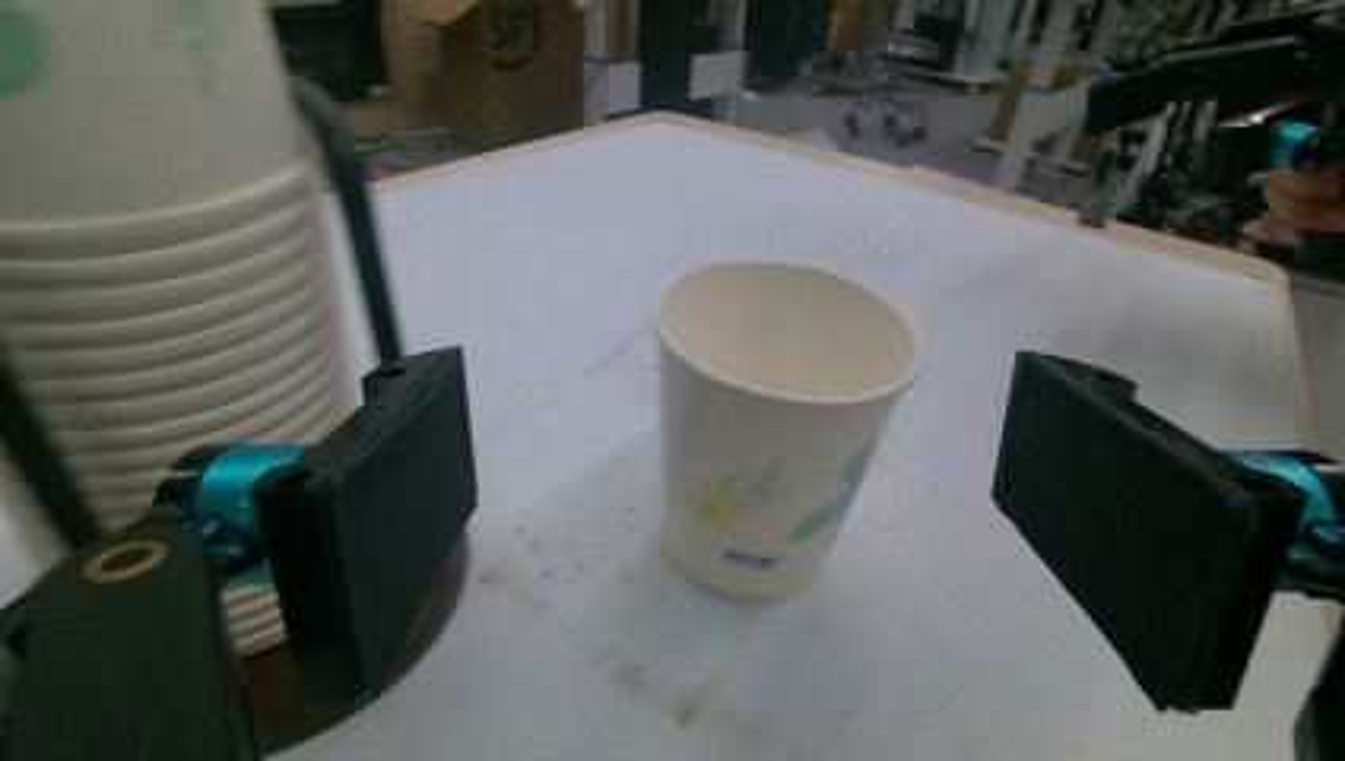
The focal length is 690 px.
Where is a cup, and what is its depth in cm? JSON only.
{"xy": [788, 344], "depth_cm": 21.4}
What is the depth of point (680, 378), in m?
0.170
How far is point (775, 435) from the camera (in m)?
0.162
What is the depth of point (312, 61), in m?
2.400
